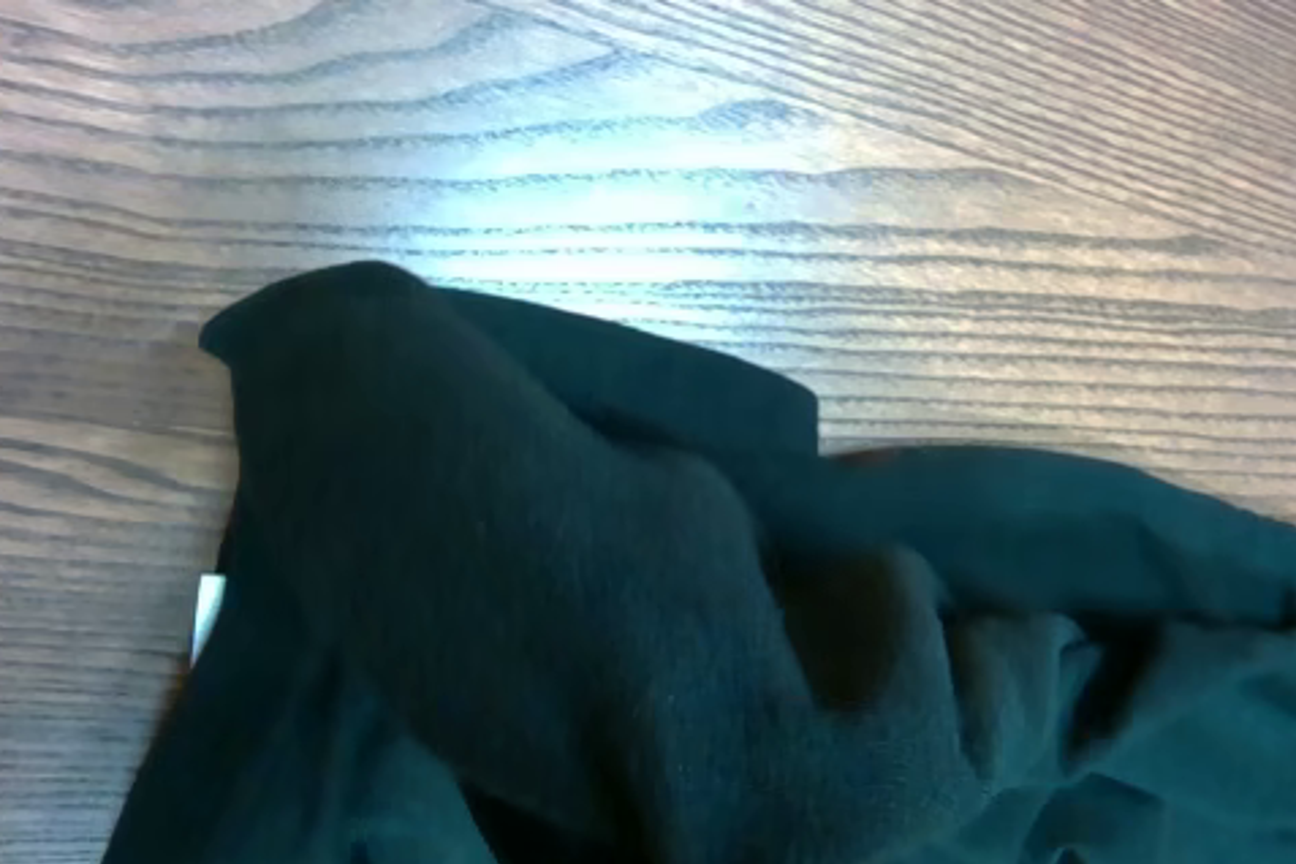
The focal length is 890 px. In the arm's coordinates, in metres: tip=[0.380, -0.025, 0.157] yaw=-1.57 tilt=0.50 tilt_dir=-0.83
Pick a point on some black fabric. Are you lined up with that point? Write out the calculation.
Black fabric: at (965, 612)
Spot straight below the gripper: (479, 539)
Error right in the picture ~ 0.166 m
Error up in the picture ~ -0.036 m
Picture right, in the arm's axes = (cos(yaw), sin(yaw)) = (cos(-1.57), sin(-1.57)) = (0.001, -1.000)
Picture up, in the arm's axes = (-sin(yaw), cos(yaw)) = (1.000, 0.001)
Move = error right * picture right + error up * picture up = 0.166 * (0.001, -1.000) + (-0.036) * (1.000, 0.001) = (-0.036, -0.166) m
New position = tip + move = (0.380, -0.025) + (-0.036, -0.166) = (0.344, -0.191) m
Distance to move = sqrt((-0.036)**2 + (-0.166)**2) = 0.170 m
Lined up (within 0.02 m)? 0.170 >= 0.02, so no
